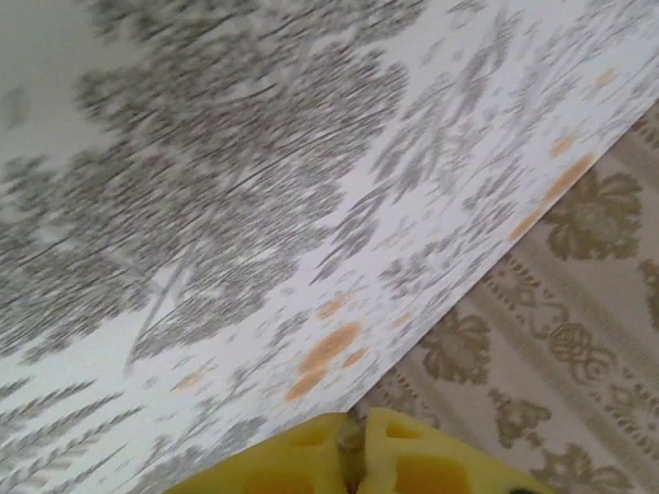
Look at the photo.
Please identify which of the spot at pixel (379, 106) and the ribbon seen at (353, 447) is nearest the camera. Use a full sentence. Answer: Checking the spot at pixel (379, 106) against the ribbon seen at (353, 447), the one with less depth is the ribbon seen at (353, 447).
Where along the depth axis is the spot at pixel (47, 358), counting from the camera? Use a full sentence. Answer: Along the camera's viewing axis, the spot at pixel (47, 358) is 12.1 cm out.
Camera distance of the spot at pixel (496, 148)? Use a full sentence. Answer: The camera is separated from the spot at pixel (496, 148) by 19.6 cm.
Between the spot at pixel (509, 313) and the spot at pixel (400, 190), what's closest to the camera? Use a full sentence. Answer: For the spot at pixel (509, 313) versus the spot at pixel (400, 190), closer to the camera is the spot at pixel (400, 190).
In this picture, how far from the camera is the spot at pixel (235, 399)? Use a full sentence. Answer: Judging by eye, the spot at pixel (235, 399) is 23.1 cm from the camera.
